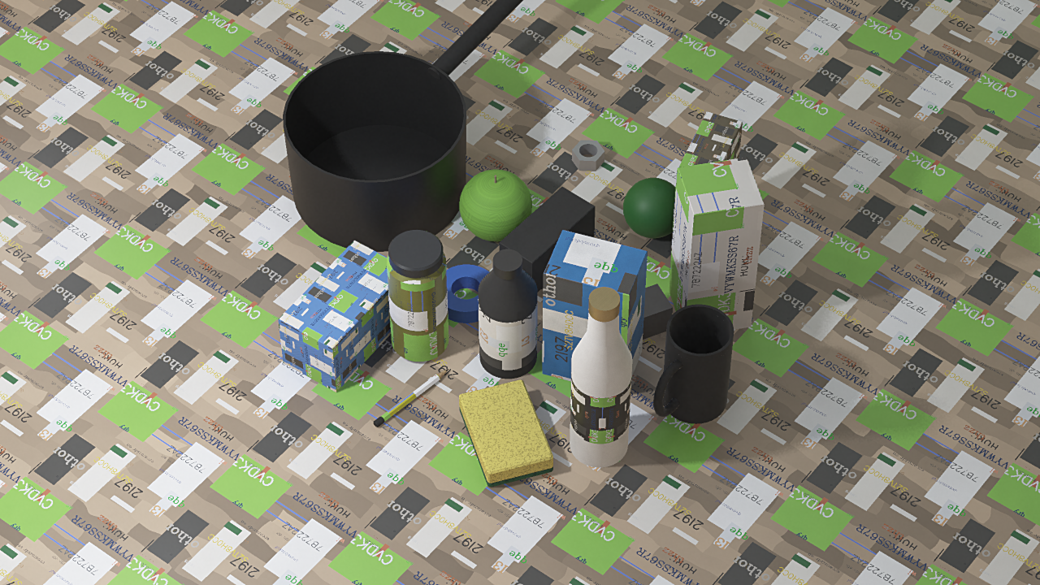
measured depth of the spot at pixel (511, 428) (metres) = 2.56
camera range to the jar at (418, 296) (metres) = 2.56
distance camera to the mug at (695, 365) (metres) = 2.52
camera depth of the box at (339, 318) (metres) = 2.59
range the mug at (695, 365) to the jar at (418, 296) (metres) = 0.29
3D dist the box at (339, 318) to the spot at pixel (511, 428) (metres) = 0.21
